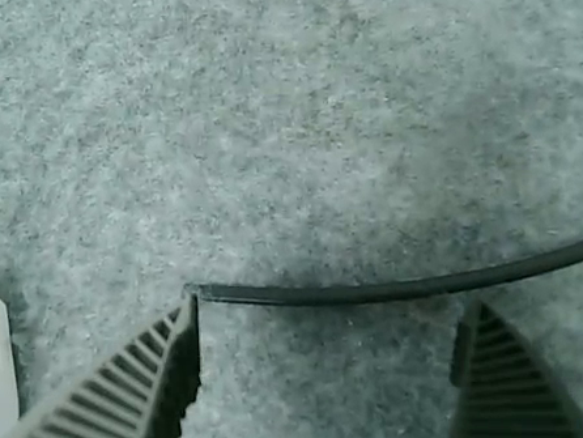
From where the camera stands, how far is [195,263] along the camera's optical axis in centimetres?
16.9

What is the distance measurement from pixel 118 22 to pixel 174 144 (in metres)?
0.05

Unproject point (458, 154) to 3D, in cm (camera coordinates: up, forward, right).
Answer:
(1.8, 16.6, 4.5)

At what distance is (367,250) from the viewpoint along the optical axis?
16.3cm

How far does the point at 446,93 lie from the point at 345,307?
0.07m

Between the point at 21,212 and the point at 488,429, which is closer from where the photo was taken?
the point at 488,429

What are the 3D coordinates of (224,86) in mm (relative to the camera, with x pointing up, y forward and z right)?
(41, 182, -21)

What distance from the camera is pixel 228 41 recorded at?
18.6cm

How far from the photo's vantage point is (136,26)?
19.3 centimetres

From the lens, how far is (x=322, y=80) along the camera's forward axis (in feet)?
0.58

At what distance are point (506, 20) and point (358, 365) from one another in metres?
0.10

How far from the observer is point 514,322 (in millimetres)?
154

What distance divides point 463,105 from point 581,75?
0.03 m

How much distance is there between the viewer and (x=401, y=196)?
0.542 ft

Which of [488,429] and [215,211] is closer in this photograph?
[488,429]

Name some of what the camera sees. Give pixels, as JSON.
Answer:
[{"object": "black cord", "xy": [418, 284]}]

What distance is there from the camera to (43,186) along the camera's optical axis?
7.15 inches
